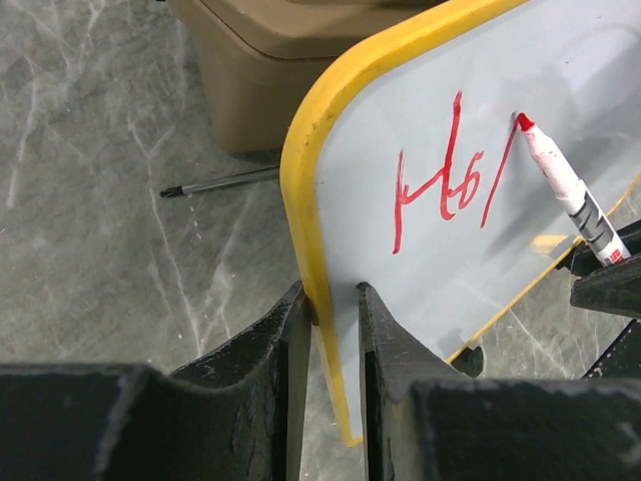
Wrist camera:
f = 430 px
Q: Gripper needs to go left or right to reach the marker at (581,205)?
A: right
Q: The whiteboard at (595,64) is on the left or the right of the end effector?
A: right
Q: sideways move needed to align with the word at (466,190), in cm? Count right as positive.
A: 4.5
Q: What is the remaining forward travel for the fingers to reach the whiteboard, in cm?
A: 7.3
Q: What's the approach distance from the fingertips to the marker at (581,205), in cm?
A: 2.4
